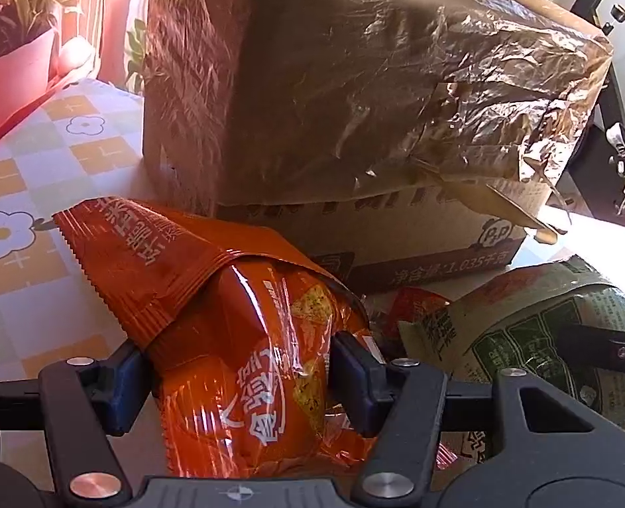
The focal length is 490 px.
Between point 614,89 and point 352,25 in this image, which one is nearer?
point 352,25

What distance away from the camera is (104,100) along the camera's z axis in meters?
0.495

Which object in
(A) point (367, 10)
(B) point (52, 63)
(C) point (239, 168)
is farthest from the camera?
(B) point (52, 63)

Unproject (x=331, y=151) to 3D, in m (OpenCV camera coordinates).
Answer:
(0.010, -0.051, 0.248)

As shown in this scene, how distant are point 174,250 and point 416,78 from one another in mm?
165

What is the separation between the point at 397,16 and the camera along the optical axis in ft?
0.681

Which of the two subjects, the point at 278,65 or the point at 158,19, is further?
the point at 158,19

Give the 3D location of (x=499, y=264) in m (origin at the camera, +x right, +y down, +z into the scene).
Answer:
(0.169, 0.011, 0.425)

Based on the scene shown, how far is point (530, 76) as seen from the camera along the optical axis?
0.904 ft

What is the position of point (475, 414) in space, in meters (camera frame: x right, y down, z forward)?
(0.035, 0.034, 0.098)

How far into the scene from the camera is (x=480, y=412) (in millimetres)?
97

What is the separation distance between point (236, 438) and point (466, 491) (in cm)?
6.7

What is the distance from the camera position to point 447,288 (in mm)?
396

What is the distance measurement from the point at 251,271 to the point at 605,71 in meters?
0.326

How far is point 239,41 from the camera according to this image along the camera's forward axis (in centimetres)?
19.4

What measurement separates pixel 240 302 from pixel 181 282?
17 millimetres

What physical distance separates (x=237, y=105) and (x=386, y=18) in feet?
0.260

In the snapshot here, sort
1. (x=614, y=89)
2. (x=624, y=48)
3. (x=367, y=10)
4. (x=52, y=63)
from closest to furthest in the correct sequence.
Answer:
(x=367, y=10) < (x=52, y=63) < (x=614, y=89) < (x=624, y=48)

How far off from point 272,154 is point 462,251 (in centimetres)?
20.3

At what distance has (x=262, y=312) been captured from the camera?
0.411 ft

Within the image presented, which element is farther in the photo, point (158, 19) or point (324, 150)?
point (158, 19)

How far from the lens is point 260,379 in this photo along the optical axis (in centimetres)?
12.0

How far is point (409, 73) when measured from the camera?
0.767ft
